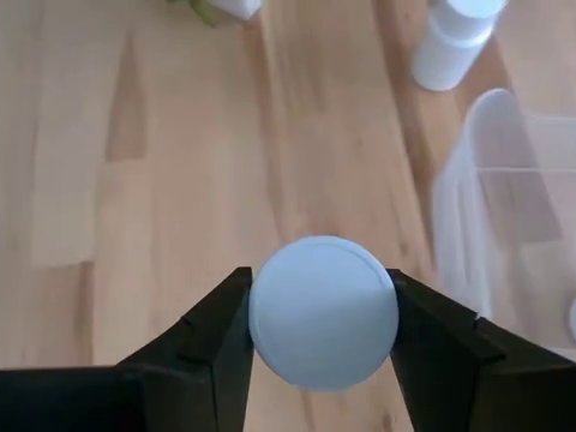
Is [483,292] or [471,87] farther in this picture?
[471,87]

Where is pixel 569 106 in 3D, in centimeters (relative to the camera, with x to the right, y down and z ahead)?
(20.3, -7.9, 27.8)

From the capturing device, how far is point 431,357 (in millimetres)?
74

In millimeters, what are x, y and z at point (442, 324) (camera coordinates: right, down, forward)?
(28, 20, 71)

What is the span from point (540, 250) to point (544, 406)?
24.4cm

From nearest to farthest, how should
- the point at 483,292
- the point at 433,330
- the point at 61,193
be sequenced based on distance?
the point at 433,330
the point at 483,292
the point at 61,193

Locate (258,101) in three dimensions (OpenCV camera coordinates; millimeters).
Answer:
(-22, -86, 291)

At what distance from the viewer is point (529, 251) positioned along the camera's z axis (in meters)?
0.25

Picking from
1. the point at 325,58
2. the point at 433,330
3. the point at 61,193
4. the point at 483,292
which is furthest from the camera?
the point at 325,58

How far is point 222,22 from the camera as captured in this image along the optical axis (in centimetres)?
31.2

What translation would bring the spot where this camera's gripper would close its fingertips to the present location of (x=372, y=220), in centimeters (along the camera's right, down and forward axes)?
(4.7, -1.6, 15.3)

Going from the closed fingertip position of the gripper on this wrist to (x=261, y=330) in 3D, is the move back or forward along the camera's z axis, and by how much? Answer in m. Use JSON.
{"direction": "back", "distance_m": 0.021}

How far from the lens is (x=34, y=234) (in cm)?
27.0

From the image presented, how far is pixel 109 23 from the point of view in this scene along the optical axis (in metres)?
0.32

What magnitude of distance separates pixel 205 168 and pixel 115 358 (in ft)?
0.45

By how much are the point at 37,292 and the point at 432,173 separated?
280 mm

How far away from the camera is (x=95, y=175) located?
28.0cm

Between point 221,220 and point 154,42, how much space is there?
16.0 centimetres

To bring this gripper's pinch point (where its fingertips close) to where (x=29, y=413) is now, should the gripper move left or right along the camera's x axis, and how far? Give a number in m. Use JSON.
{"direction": "left", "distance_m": 0.034}

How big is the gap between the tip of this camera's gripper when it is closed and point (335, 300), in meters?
0.02

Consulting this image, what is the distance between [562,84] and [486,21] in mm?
102

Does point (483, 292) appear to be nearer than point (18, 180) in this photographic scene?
Yes

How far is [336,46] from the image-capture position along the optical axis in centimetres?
30.1

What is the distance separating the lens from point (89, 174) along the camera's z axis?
0.28 m

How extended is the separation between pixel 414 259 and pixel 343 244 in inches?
6.93

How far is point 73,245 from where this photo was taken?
10.48 inches

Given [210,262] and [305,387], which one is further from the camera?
[210,262]
